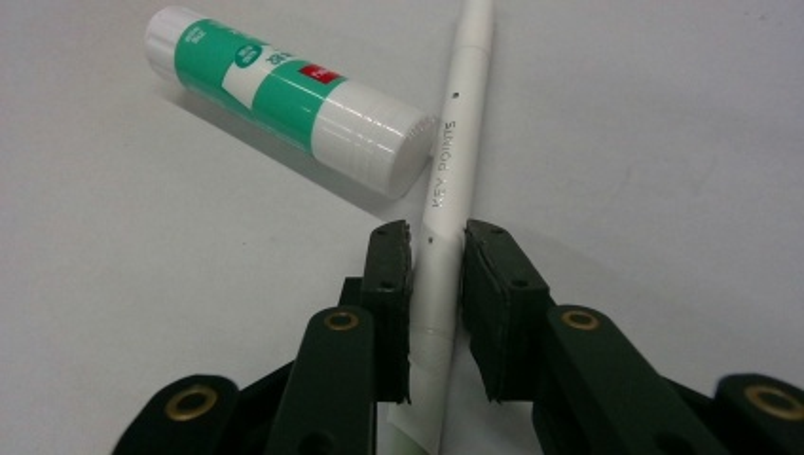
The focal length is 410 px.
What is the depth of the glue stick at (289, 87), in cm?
11.4
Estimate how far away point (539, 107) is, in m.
0.135
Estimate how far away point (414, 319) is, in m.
0.086
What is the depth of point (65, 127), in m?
0.148
